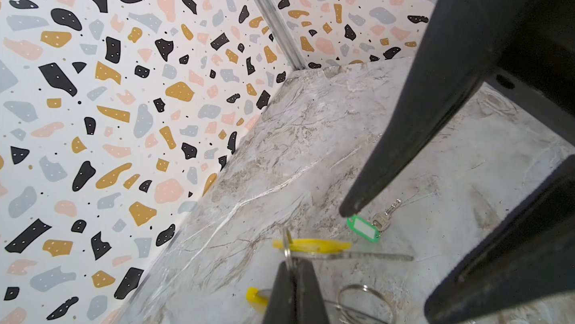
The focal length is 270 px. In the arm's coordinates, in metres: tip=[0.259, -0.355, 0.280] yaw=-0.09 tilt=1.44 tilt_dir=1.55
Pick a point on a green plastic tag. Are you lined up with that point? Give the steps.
Green plastic tag: pixel (360, 226)
Going straight down, the gripper lands: below the image
Offset right in the image ≈ -0.014 m
Offset up in the image ≈ 0.173 m
Image right, in the arm's axes = (cos(yaw), sin(yaw)) = (cos(-0.09), sin(-0.09)) = (0.996, -0.090)
Image up, in the arm's axes = (-sin(yaw), cos(yaw)) = (0.090, 0.996)
Move = offset right × image right + offset up × image up = -0.014 × (0.996, -0.090) + 0.173 × (0.090, 0.996) = (0.002, 0.174) m
New position = tip + move = (0.259, -0.355) + (0.002, 0.174) = (0.261, -0.181) m
Distance to move = √(0.002² + 0.174²) = 0.174 m
Lined up (within 0.02 m)? 0.174 ≥ 0.02, so no
